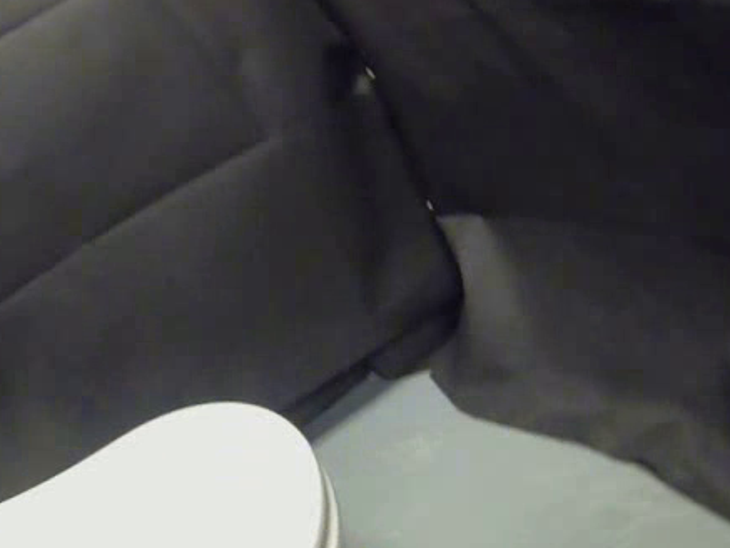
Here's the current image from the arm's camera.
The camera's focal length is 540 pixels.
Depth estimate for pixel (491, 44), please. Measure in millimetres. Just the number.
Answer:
627
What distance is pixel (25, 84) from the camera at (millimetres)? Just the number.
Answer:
664
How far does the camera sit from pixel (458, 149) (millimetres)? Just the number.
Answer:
817
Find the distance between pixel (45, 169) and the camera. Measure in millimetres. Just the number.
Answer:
712
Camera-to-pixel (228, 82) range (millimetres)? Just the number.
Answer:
811
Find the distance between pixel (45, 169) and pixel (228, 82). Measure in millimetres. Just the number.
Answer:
330
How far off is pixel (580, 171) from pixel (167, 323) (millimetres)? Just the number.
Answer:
712
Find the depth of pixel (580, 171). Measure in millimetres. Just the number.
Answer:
677
